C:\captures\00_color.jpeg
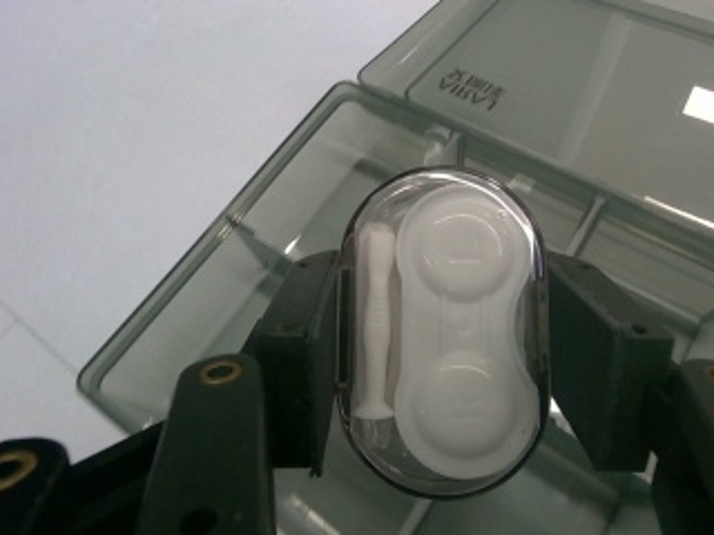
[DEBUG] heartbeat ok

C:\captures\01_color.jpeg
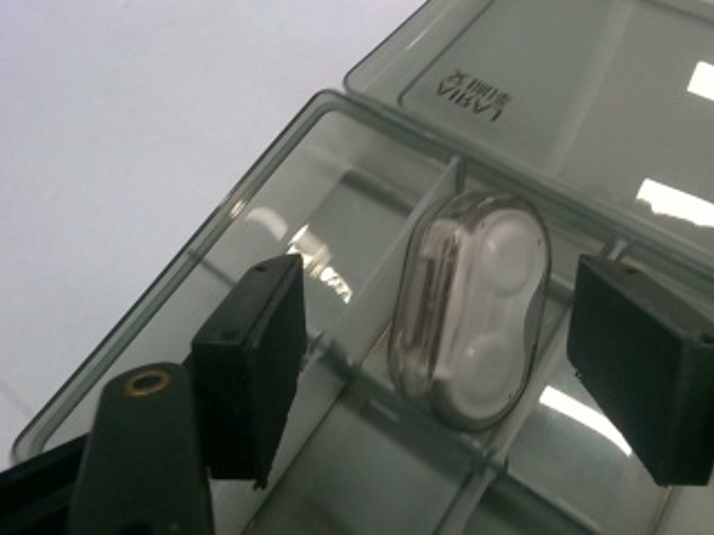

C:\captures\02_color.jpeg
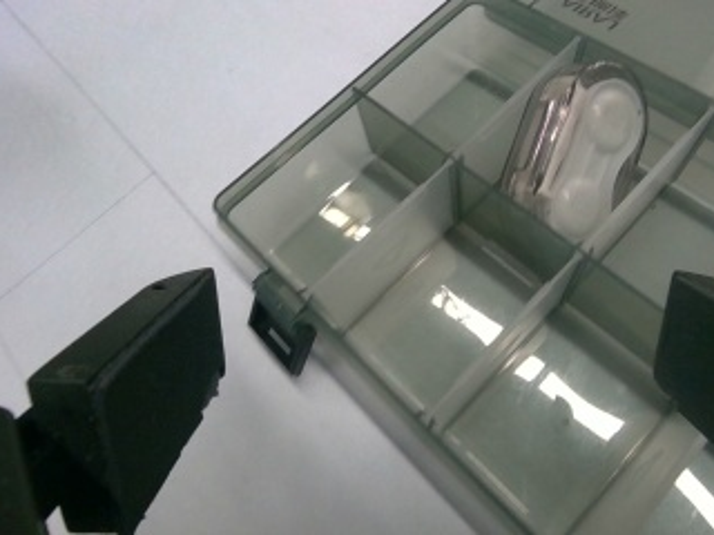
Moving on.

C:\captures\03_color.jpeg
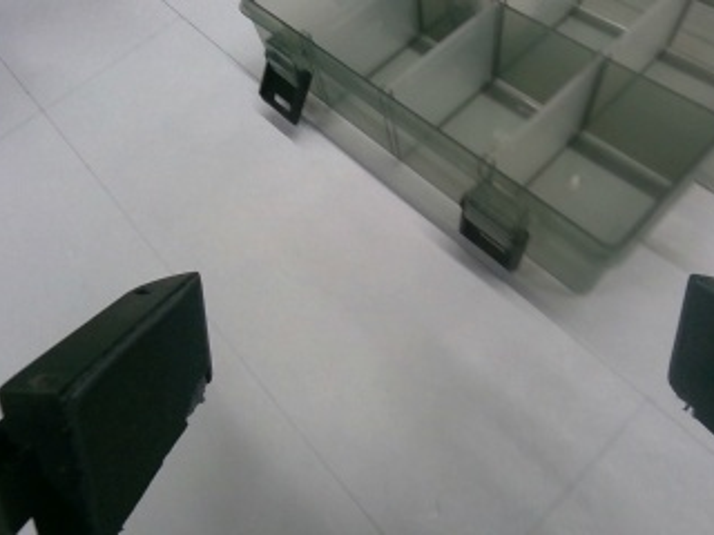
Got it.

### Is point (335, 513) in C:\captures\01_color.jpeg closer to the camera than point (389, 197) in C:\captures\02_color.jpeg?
Yes.

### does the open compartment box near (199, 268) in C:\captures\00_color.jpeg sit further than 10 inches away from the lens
No.

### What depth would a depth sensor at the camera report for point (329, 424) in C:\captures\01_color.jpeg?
6.0 inches.

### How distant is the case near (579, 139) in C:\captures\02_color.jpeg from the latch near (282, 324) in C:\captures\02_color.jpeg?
4.4 inches.

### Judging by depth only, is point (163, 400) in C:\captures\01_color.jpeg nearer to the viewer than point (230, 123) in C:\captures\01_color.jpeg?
Yes.

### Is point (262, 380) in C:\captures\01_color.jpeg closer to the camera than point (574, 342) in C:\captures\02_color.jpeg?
Yes.

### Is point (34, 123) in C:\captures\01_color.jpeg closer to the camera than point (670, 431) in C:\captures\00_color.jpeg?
No.

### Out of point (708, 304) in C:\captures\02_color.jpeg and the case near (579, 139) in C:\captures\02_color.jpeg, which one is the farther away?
The case near (579, 139) in C:\captures\02_color.jpeg.

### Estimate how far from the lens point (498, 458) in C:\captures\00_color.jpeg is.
3.2 inches.

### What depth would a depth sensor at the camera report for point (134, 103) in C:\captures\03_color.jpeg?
10.3 inches.

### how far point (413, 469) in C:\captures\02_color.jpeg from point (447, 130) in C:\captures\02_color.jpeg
5.3 inches.

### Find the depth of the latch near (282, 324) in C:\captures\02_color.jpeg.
6.3 inches.

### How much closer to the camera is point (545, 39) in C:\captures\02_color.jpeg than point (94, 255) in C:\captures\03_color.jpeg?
1.8 inches.

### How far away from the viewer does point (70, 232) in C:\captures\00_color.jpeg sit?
8.6 inches.

